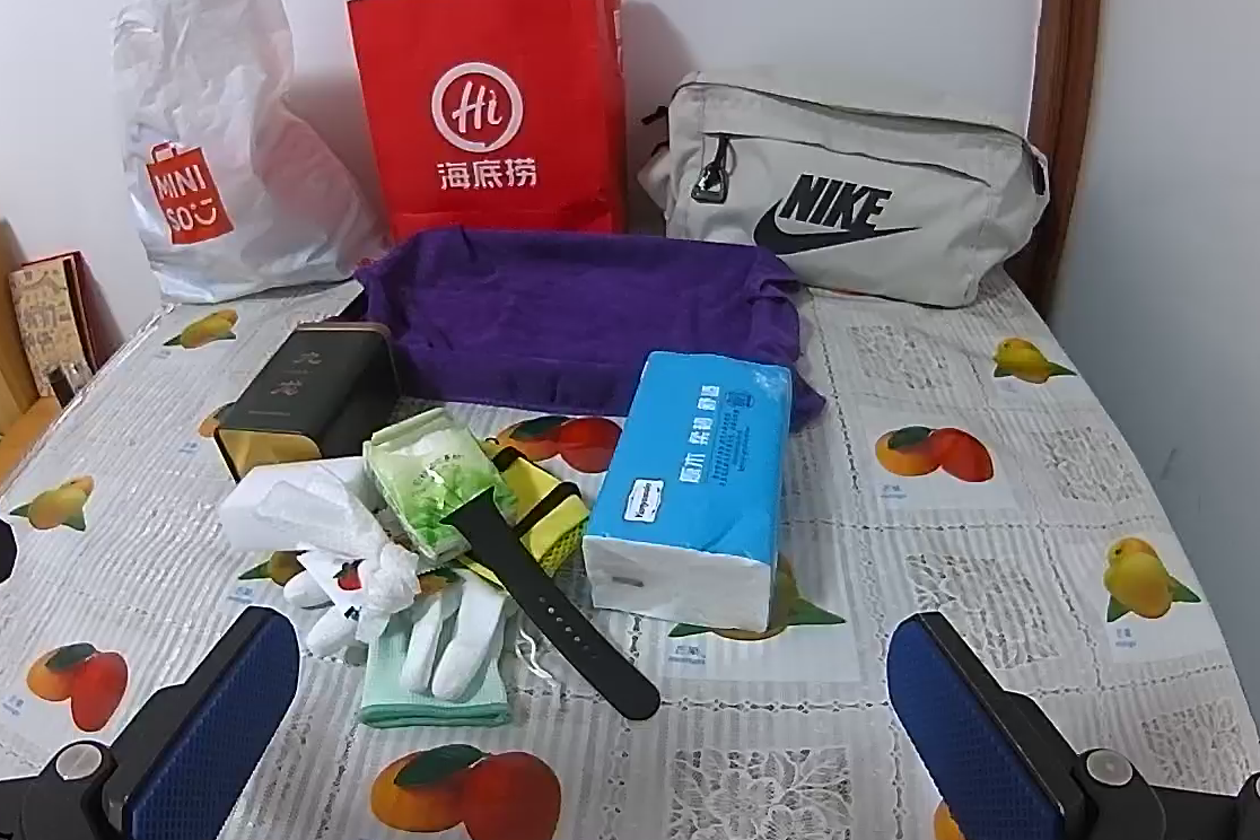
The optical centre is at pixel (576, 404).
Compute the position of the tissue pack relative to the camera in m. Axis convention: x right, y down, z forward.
[0.047, 0.038, 0.323]
